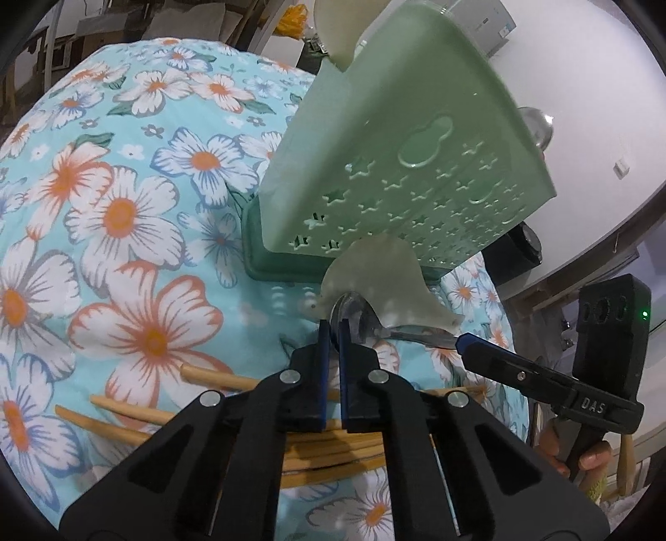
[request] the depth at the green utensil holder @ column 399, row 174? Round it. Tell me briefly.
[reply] About 9 cm from the camera.
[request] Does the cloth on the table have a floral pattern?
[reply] Yes, it does.
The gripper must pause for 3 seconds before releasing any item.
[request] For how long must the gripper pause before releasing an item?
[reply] The gripper must pause for 3 seconds.
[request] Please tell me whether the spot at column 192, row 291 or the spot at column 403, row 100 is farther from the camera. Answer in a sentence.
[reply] The more distant is the spot at column 192, row 291.
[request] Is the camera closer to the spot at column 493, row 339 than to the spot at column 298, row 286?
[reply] No
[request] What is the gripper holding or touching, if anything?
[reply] A metal spoon.
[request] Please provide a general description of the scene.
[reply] A table covered with a light blue floral cloth holds a green plastic holder with star-shaped perforations. Several wooden sticks lie on the cloth near a metal spoon, and the black jaws of a gripper extend into the foreground. A white wall and part of a person's hand are visible on the right.
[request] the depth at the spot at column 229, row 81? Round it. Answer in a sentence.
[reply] It's roughly 19 cm from the lens.
